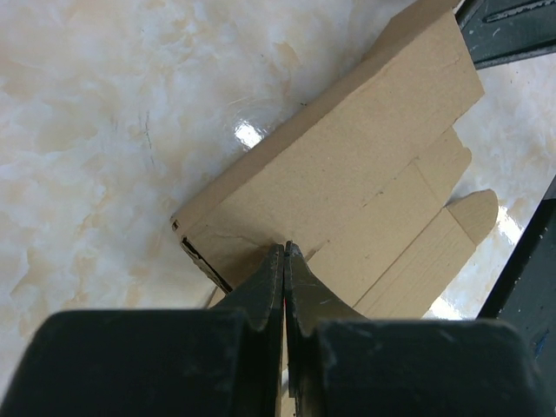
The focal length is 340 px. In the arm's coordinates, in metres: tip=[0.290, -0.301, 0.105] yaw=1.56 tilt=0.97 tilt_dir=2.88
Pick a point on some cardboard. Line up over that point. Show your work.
Cardboard: pixel (307, 180)
Spot straight below the gripper: (242, 243)
Gap right in the image ≈ 0.010 m
Gap up in the image ≈ 0.031 m
Image right, in the arm's axes = (cos(yaw), sin(yaw)) = (cos(1.56), sin(1.56)) = (0.011, 1.000)
Image up, in the arm's axes = (-sin(yaw), cos(yaw)) = (-1.000, 0.011)
Move = gap right · image right + gap up · image up = 0.010 · (0.011, 1.000) + 0.031 · (-1.000, 0.011) = (-0.031, 0.010) m
Goal = tip + move = (0.290, -0.301) + (-0.031, 0.010) = (0.259, -0.291) m
Distance to move = √((-0.031)² + 0.010²) = 0.033 m
Lined up before moving (within 0.02 m)? 0.033 ≥ 0.02, so no
